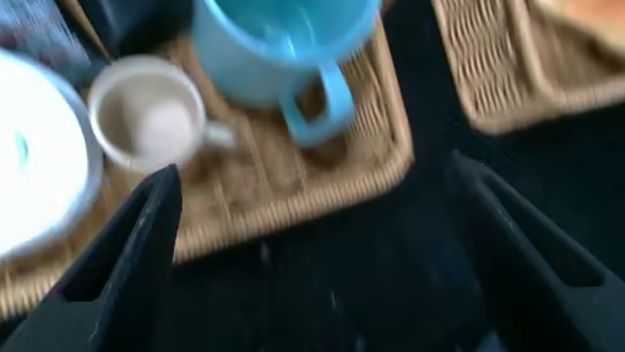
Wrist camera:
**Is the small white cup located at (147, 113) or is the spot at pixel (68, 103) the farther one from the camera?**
the small white cup located at (147, 113)

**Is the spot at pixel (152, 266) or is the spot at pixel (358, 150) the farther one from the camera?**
the spot at pixel (358, 150)

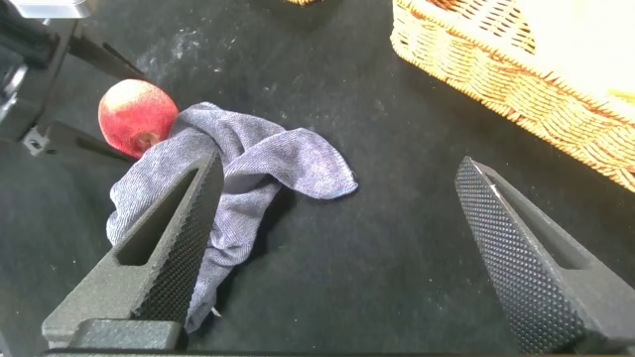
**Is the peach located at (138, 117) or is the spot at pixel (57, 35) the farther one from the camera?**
the peach located at (138, 117)

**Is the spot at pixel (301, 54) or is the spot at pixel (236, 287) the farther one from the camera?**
the spot at pixel (301, 54)

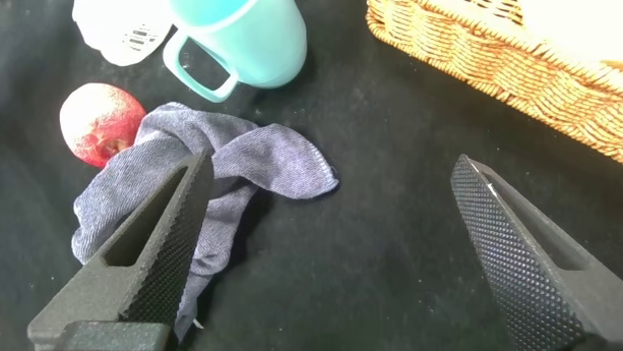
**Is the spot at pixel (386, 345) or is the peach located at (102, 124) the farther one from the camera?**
the peach located at (102, 124)

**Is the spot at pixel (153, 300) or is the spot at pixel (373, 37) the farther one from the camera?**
the spot at pixel (373, 37)

